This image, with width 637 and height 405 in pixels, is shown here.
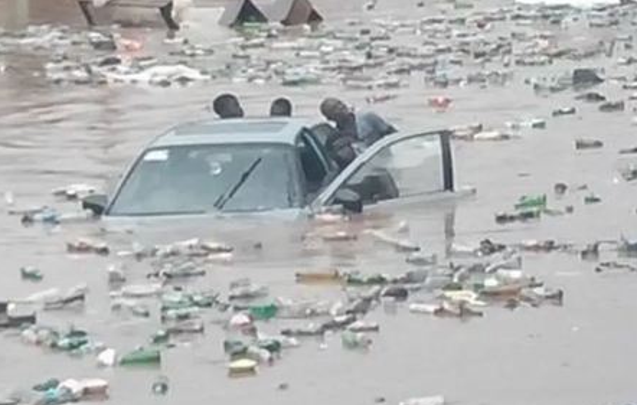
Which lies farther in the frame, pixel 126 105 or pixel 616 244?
pixel 126 105

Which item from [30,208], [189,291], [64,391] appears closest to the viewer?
[64,391]

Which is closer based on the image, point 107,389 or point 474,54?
point 107,389

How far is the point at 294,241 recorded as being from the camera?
17.1m

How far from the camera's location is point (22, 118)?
2488cm

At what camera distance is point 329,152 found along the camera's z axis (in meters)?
18.1

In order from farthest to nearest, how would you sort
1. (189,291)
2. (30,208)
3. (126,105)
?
(126,105)
(30,208)
(189,291)

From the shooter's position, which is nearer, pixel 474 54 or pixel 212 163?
pixel 212 163

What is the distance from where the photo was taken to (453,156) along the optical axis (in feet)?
68.4

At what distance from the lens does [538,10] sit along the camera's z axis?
30.5 metres

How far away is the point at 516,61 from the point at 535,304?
11.8 meters

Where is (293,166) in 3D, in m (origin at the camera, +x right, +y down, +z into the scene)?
(-0.18, -0.26, 17.52)

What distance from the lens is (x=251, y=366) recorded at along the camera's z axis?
45.6ft

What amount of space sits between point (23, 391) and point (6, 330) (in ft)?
5.41

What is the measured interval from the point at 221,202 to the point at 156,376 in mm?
3941

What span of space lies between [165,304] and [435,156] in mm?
3723

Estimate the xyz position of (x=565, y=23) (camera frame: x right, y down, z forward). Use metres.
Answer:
(3.03, -2.19, 29.70)

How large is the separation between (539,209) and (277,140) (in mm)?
2619

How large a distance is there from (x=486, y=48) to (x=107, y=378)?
15.2 m

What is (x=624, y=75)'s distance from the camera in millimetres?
25817

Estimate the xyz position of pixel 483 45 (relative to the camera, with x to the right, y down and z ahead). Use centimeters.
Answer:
(195, -185, 2864)

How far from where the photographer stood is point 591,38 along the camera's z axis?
93.2 ft

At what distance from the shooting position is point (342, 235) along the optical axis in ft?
56.0
